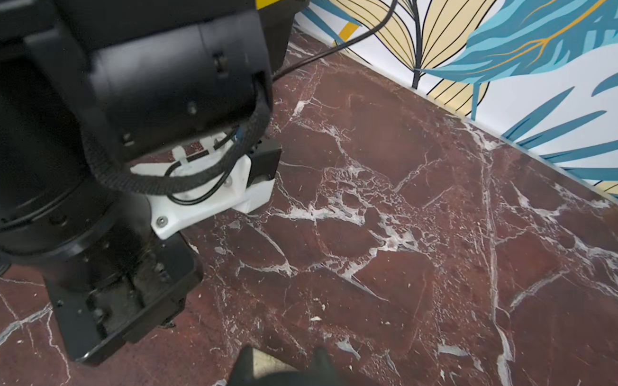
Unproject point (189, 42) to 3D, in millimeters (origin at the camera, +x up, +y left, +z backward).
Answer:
(40, 34, -87)

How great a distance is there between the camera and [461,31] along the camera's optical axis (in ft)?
1.638

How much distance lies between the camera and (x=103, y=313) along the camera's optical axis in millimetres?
145

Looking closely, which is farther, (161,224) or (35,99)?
(161,224)

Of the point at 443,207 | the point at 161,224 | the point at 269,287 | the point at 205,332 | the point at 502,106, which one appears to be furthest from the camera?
the point at 502,106

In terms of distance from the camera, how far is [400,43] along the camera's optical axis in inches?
21.53

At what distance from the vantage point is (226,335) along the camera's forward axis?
0.983 ft

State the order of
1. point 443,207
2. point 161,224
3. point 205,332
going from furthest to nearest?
point 443,207 > point 205,332 > point 161,224

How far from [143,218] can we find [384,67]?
53.0 cm

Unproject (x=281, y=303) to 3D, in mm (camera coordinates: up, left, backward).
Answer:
(-104, 30, -328)

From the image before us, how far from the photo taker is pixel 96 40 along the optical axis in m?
0.078

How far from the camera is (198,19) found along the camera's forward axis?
0.281 feet

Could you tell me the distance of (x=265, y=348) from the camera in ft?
0.996

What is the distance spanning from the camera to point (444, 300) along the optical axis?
377 millimetres

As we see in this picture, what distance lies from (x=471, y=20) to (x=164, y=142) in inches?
20.64

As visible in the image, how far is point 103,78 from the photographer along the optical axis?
83 mm

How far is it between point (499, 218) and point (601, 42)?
0.246 meters

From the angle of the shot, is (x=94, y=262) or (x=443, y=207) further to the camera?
(x=443, y=207)

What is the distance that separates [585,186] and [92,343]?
0.656 metres

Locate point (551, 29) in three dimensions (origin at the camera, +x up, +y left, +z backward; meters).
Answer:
(0.206, -0.324, -0.453)

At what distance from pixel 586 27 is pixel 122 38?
565 millimetres

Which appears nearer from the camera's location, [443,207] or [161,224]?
[161,224]

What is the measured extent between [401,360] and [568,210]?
0.351 m
